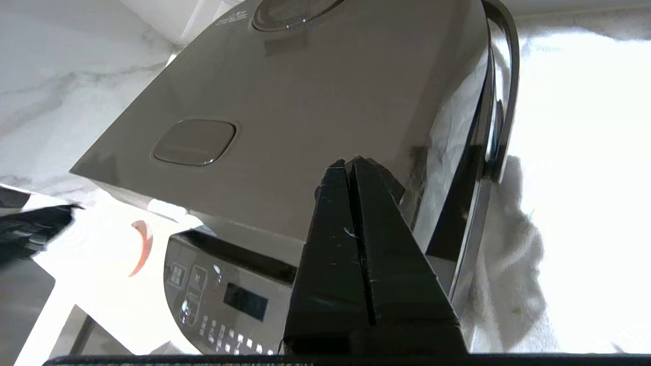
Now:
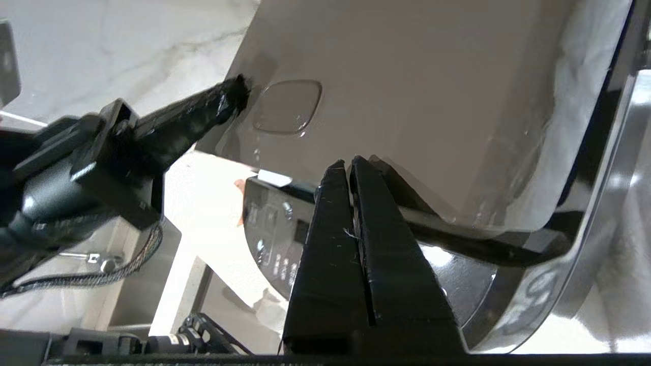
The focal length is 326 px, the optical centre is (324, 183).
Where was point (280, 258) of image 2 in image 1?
[207, 319]
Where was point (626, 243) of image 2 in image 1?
[478, 291]
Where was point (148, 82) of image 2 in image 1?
[33, 108]
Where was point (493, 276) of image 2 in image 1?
hidden
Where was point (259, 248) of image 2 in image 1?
[183, 309]
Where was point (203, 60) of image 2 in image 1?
[105, 91]
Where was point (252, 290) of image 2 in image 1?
[149, 344]
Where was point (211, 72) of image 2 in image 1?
[114, 105]
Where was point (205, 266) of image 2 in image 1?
[86, 316]
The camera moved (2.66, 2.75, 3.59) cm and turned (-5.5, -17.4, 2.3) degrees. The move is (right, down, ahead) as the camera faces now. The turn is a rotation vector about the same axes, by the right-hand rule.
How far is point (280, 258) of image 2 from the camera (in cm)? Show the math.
Same point in image 1: (207, 319)
Lens distortion: small
With the camera's turn undone = (207, 319) rotated by (5.5, 17.4, -2.3) degrees = (317, 279)
Shift in x = 317 − 280 = 37 px
Pixels from centre = 317 − 324 = -7 px
Depth = (focal length × move right − pixels from centre × move ahead) / shift = (326 × 2.66 − (-7) × 3.59) / 37 = (867.16 − (-25.13)) / 37 = 892.29 / 37 = 24.1 cm
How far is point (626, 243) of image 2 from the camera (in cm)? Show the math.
Same point in image 1: (478, 291)
Lens distortion: too large to triangulate
Estimated depth ≈ 24.1 cm
